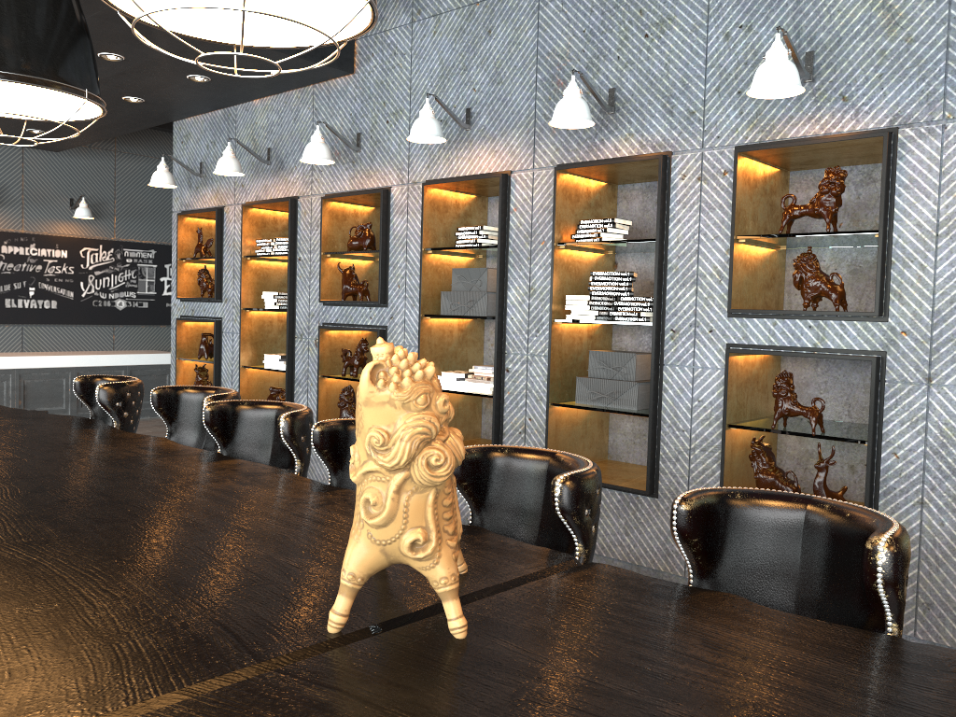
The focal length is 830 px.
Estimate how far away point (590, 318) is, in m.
4.84
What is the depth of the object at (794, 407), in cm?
394.9
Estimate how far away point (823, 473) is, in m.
3.88
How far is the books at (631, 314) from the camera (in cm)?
466.6
